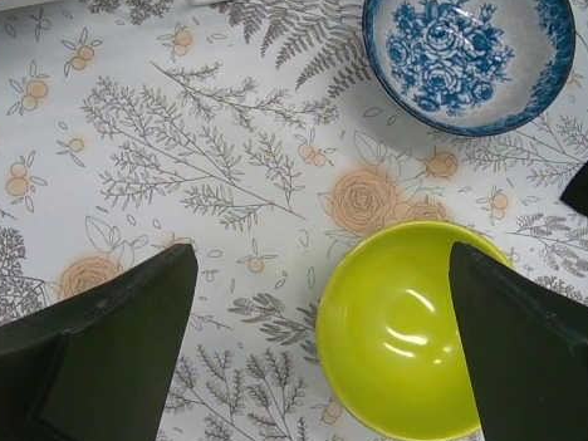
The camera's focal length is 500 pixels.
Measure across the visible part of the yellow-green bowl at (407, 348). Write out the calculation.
Real span ~ 10.7 cm
Edge pixels: (386, 436), (427, 221)
Apparent span = sqrt((427 - 386)**2 + (436 - 221)**2) = 219 px
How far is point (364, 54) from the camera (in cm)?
31.9
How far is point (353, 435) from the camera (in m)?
0.296
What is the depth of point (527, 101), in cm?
27.7
